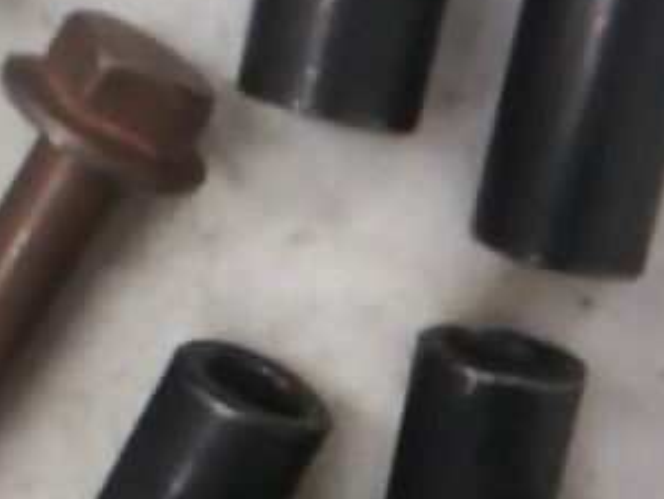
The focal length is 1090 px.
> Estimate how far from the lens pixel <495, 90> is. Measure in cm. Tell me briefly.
Depth: 11.4 centimetres.
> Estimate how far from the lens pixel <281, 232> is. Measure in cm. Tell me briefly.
Depth: 11.8 centimetres.
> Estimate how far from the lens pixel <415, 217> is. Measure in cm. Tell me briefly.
Depth: 11.7 centimetres.
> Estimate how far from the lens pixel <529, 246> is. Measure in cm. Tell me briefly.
Depth: 10.1 centimetres.
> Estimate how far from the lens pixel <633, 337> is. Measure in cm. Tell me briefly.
Depth: 11.7 centimetres.
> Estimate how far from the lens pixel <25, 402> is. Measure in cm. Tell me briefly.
Depth: 12.4 centimetres.
